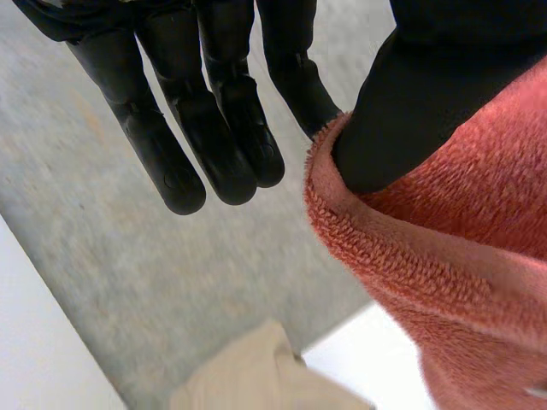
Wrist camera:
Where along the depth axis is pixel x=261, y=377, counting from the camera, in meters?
That's 0.433 m.

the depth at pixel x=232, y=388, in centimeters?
44.2 cm, roughly.

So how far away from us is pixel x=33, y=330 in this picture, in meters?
About 0.526 m from the camera.

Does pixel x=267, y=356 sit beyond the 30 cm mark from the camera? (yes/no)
yes

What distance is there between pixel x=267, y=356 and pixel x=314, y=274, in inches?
I get 10.0 in.

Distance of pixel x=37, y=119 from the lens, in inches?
Depth: 24.2 in.

